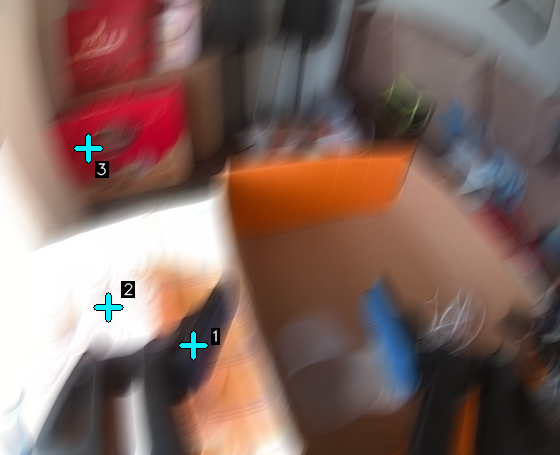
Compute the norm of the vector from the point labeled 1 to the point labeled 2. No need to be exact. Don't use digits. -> Seventeen centimetres
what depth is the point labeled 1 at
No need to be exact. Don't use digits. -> Seven centimetres
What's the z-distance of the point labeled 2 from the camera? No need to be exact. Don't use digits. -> Nineteen centimetres
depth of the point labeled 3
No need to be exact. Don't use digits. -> Forty-six centimetres
